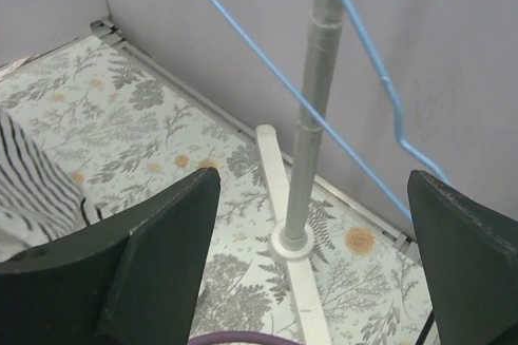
<question>Does the fabric at pixel (x=33, y=221) appear on the left or right relative to the tool tip?
A) right
B) left</question>
<answer>B)</answer>
<question>Checking: how far is the fabric at pixel (x=33, y=221) from my camera right now?
A) 133.5 cm
B) 62.7 cm
C) 284.4 cm
D) 29.4 cm</question>
<answer>D)</answer>
